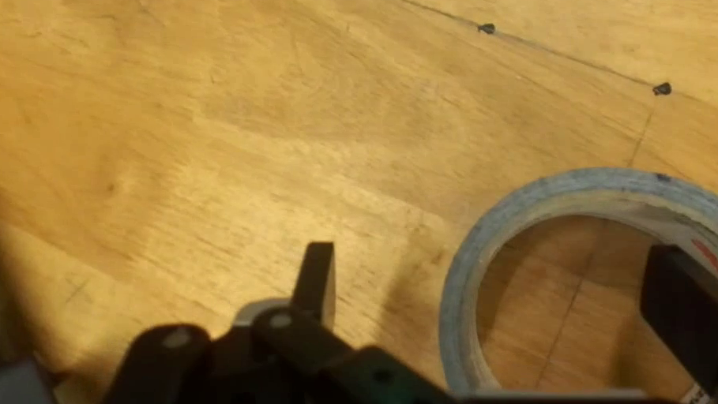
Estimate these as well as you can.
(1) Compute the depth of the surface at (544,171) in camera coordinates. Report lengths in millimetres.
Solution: It's roughly 213mm from the lens.
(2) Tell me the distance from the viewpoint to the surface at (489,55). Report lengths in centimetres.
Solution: Roughly 22.2cm.
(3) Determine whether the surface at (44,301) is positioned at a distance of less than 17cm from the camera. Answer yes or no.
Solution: no
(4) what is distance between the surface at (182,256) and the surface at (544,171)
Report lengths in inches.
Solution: 5.8in
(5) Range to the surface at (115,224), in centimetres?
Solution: Approximately 25.1cm.
